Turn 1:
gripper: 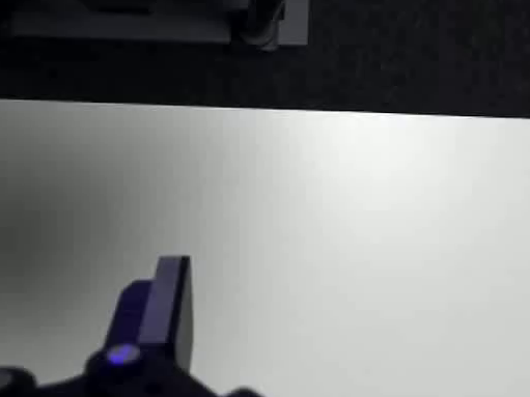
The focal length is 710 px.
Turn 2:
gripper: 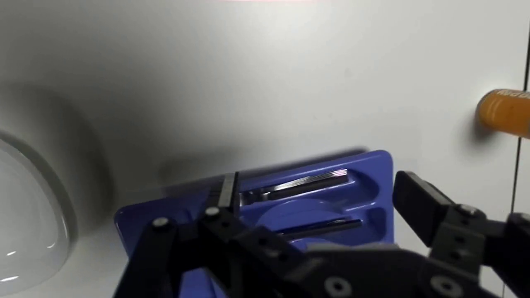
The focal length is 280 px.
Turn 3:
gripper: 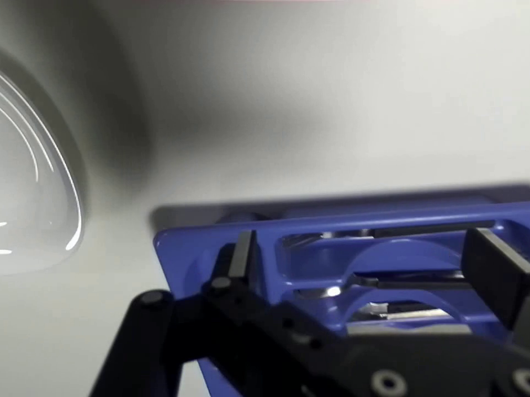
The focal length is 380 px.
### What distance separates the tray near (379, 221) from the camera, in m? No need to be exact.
Depth: 0.26 meters.

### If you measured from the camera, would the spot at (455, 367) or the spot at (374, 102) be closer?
I'd say the spot at (455, 367).

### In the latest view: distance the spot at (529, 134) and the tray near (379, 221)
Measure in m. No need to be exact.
Close to 0.15 meters.

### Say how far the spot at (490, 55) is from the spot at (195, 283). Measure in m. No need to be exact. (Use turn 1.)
roughly 0.92 meters

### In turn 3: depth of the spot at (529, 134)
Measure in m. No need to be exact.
It's 0.29 meters away.

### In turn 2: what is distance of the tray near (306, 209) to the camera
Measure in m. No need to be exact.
Approximately 0.39 meters.

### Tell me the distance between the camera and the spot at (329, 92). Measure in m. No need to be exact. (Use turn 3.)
The camera is 0.28 meters from the spot at (329, 92).

